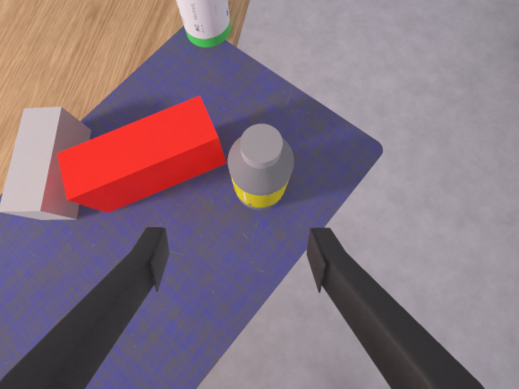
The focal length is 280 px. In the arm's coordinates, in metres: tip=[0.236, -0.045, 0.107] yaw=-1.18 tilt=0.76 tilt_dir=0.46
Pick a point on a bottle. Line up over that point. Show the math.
Bottle: at (260, 166)
Going straight down, the gripper lands at: (247, 250)
Gap right in the image ≈ 0.014 m
Gap up in the image ≈ 0.055 m
Image right, in the arm's axes = (cos(yaw), sin(yaw)) = (cos(-1.18), sin(-1.18)) = (0.381, -0.925)
Image up, in the arm's axes = (-sin(yaw), cos(yaw)) = (0.925, 0.381)
Move = gap right × image right + gap up × image up = 0.014 × (0.381, -0.925) + 0.055 × (0.925, 0.381) = (0.056, 0.008) m
New position = tip + move = (0.236, -0.045) + (0.056, 0.008) = (0.292, -0.037) m
Length of the move = √(0.056² + 0.008²) = 0.057 m
Lined up before moving (within 0.02 m)? 0.057 ≥ 0.02, so no
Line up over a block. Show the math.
Block: at (141, 157)
Going straight down, the gripper lands at: (247, 250)
Gap right in the image ≈ -0.093 m
Gap up in the image ≈ 0.078 m
Image right, in the arm's axes = (cos(yaw), sin(yaw)) = (cos(-1.18), sin(-1.18)) = (0.381, -0.925)
Image up, in the arm's axes = (-sin(yaw), cos(yaw)) = (0.925, 0.381)
Move = gap right × image right + gap up × image up = -0.093 × (0.381, -0.925) + 0.078 × (0.925, 0.381) = (0.037, 0.116) m
New position = tip + move = (0.236, -0.045) + (0.037, 0.116) = (0.273, 0.071) m
Length of the move = √(0.037² + 0.116²) = 0.122 m
Lined up before moving (within 0.02 m)? 0.122 ≥ 0.02, so no
